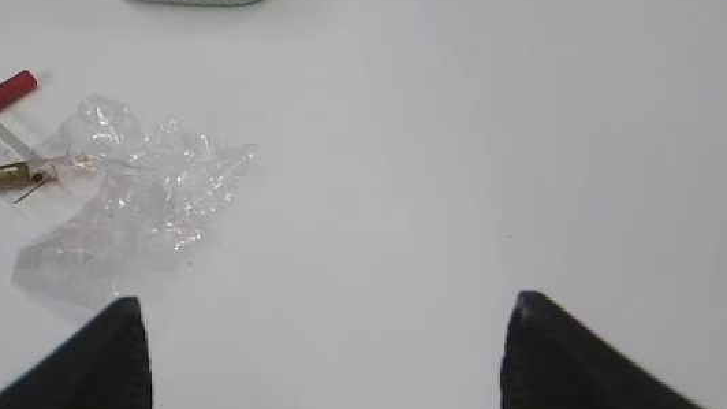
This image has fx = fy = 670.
- sideways offset the gold glue tube vs gripper
I need it in centimeters. A rough figure will do. Write numbers in words.
- Left by eighteen centimetres
- How far do I need to slide sideways to line up with the crinkled plastic sheet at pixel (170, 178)? I need it in centimeters. A rough figure will do. Write numbers in words.
- Left by nine centimetres
